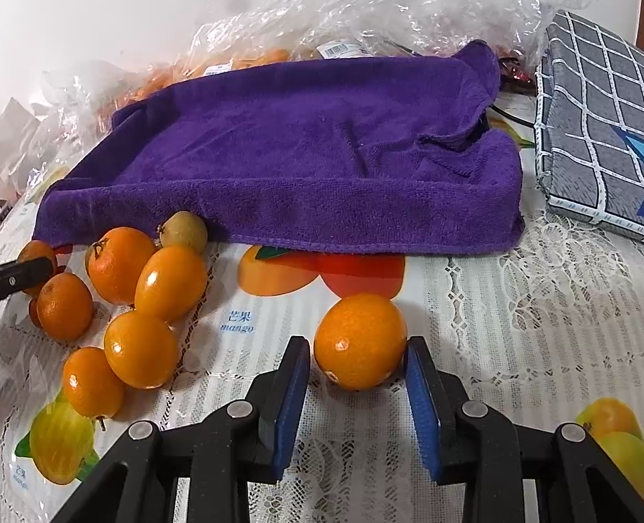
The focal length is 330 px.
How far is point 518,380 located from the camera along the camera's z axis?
0.351ft

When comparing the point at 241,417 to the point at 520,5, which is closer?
the point at 241,417

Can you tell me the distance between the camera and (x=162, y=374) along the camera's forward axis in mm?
124

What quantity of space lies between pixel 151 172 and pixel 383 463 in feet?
0.894

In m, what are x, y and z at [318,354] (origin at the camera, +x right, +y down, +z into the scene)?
(-0.002, 0.032, 0.111)

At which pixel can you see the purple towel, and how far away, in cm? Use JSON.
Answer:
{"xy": [296, 152], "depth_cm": 22.8}

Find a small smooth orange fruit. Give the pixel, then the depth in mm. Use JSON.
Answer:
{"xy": [359, 339], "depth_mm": 104}

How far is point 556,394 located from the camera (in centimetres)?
9.9

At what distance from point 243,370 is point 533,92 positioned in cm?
36.9

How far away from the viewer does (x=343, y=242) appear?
0.156 meters

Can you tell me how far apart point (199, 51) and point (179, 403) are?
17.24 inches

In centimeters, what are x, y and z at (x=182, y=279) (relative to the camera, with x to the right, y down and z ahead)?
(-6.4, 0.8, 14.4)

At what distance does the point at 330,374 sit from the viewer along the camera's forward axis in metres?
0.108

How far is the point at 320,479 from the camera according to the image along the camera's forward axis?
0.099 m

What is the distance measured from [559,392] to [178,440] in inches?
5.19

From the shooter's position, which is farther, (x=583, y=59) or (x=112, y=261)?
(x=583, y=59)

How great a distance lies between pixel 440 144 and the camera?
18.8cm

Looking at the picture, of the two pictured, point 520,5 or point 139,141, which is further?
point 139,141

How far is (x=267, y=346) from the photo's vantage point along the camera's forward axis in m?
0.139
